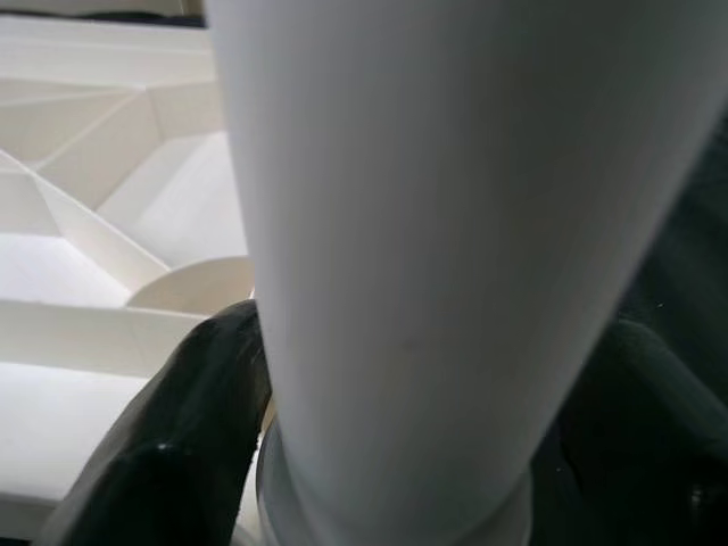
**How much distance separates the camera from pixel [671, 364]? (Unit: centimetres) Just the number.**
6.4

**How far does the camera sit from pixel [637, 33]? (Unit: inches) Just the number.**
1.4

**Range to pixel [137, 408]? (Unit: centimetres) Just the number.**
6.1

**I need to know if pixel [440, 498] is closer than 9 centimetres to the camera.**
Yes.

